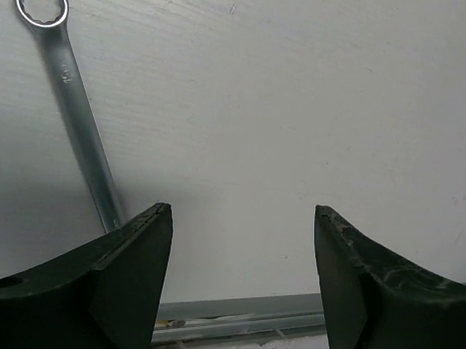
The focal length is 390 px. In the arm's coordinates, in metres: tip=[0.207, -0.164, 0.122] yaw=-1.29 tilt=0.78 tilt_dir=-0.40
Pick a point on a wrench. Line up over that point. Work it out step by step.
Wrench: pixel (69, 90)
Where the gripper would land: (152, 149)
Error right in the picture ≈ -0.042 m
Error up in the picture ≈ 0.038 m
Picture right, in the arm's axes = (cos(yaw), sin(yaw)) = (cos(-1.29), sin(-1.29)) = (0.277, -0.961)
Picture up, in the arm's axes = (-sin(yaw), cos(yaw)) = (0.961, 0.277)
Move = error right * picture right + error up * picture up = -0.042 * (0.277, -0.961) + 0.038 * (0.961, 0.277) = (0.025, 0.051) m
Goal = tip + move = (0.207, -0.164) + (0.025, 0.051) = (0.232, -0.113) m
Distance to move = sqrt(0.025^2 + 0.051^2) = 0.057 m
Lined up before the move (within 0.02 m)? 0.057 >= 0.02, so no
